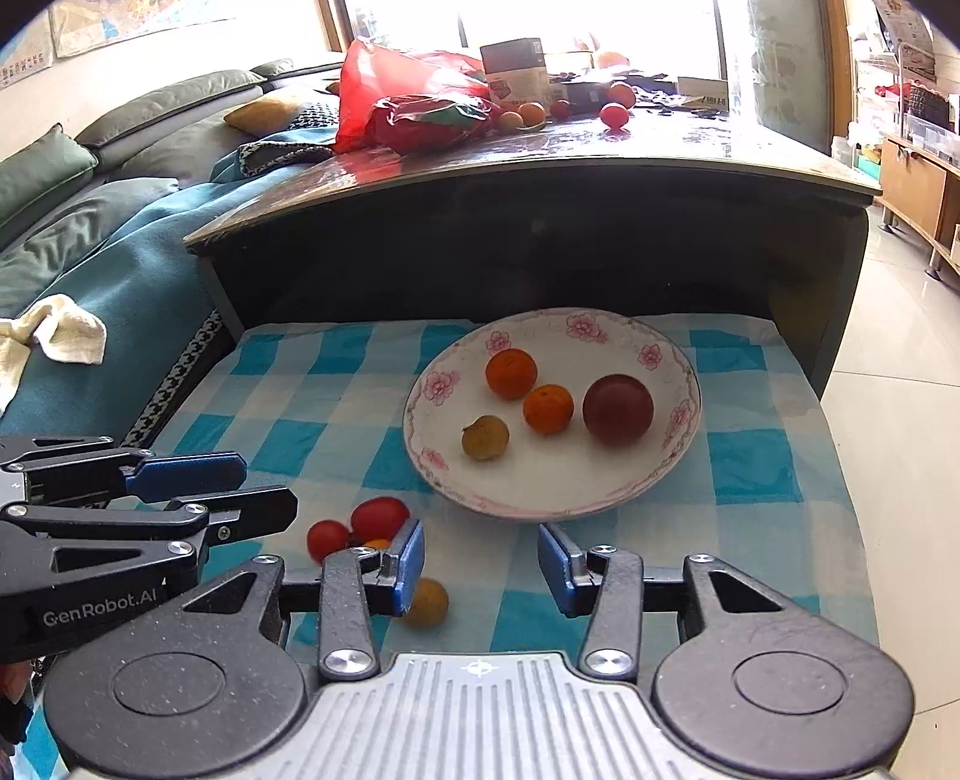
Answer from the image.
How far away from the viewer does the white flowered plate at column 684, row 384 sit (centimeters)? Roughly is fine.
25 cm
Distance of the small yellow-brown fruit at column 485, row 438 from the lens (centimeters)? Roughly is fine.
26 cm
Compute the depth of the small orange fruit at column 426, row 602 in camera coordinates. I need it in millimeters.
202 mm
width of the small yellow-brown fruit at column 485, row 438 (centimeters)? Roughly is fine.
3 cm
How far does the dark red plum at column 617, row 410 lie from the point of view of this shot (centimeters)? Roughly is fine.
24 cm
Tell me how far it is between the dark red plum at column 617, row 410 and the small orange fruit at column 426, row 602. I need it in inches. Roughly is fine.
6 in
